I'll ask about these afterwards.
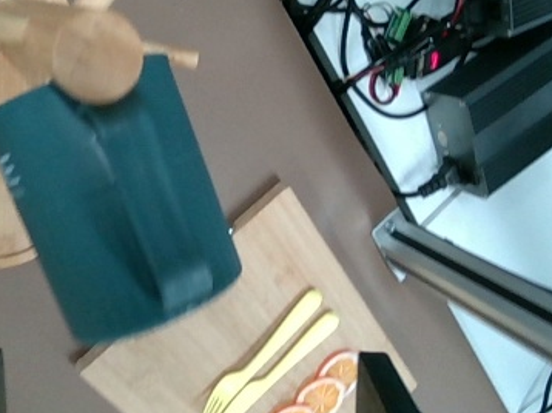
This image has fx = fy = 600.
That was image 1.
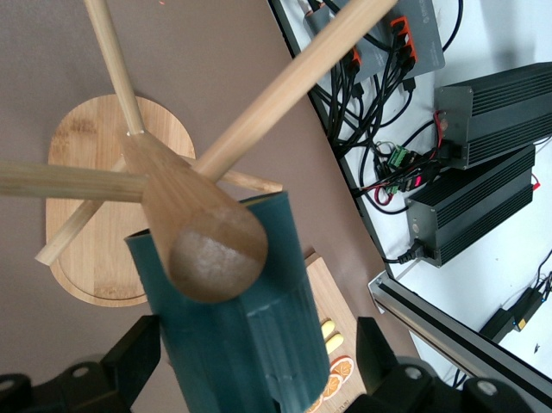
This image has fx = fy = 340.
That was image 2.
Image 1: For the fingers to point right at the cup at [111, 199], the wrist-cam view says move up.
